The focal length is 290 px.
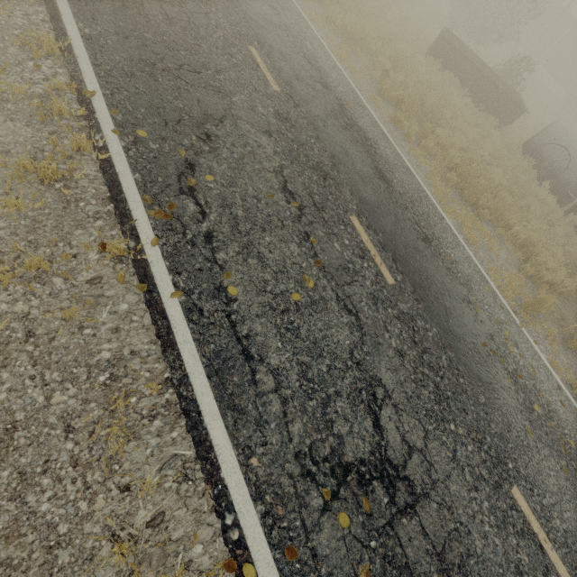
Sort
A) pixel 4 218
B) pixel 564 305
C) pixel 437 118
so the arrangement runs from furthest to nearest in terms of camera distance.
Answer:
pixel 437 118, pixel 564 305, pixel 4 218

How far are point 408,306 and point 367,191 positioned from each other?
2.71m

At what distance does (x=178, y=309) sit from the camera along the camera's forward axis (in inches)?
134

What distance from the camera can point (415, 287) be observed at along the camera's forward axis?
17.9 feet

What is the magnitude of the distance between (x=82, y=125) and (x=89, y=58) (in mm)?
1445

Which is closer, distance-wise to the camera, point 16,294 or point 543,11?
point 16,294

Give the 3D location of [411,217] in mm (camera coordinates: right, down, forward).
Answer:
(2834, -1630, 6645)

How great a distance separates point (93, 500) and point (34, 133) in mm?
4362

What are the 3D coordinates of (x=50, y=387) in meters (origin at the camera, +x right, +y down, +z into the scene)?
(-2.22, 0.92, 2.70)

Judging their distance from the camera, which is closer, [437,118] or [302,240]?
[302,240]

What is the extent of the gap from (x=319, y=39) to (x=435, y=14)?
22353 millimetres

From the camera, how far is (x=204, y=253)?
3.84 metres

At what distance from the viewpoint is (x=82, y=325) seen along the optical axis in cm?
303

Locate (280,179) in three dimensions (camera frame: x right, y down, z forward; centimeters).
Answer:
(-14, -193, 512)

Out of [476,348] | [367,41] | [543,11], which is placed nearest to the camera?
[476,348]

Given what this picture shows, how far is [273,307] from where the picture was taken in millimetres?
3906

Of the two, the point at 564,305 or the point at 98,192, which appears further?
the point at 564,305

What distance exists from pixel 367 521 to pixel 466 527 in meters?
1.52

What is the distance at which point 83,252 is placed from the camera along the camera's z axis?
3.36m

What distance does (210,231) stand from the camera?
159 inches

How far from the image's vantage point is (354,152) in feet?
22.3

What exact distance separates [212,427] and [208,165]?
148 inches

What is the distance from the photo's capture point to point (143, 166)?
4070mm
